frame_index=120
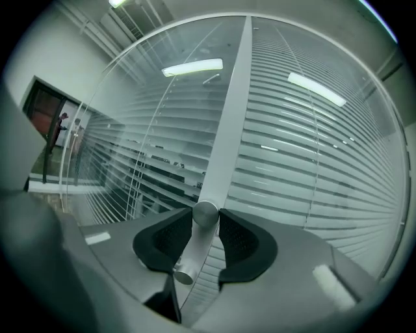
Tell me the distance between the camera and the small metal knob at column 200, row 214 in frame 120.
10.6 centimeters.

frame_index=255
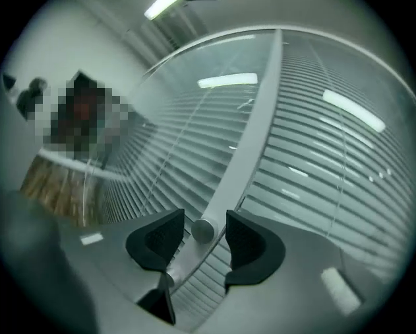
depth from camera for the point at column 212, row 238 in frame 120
10.7 centimeters.

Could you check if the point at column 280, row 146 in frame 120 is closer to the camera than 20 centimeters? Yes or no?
Yes.

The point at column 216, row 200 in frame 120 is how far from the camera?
11.1 centimeters.

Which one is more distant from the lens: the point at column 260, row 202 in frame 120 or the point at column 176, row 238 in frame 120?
The point at column 260, row 202 in frame 120.

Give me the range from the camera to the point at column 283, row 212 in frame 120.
10.2 centimeters.

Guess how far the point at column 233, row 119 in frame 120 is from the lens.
11.6 centimeters.

